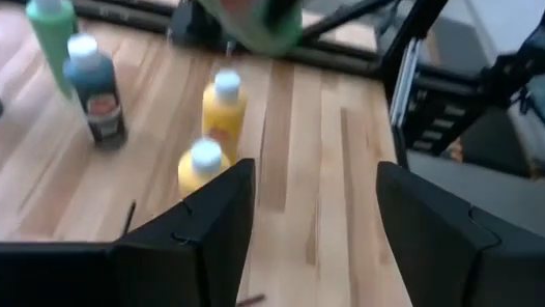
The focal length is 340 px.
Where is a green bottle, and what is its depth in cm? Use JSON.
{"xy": [50, 9], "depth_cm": 39.4}
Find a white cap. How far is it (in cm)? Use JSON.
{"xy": [206, 149], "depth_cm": 29.9}
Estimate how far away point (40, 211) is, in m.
0.387
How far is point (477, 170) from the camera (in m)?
1.760
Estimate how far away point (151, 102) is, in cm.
51.9
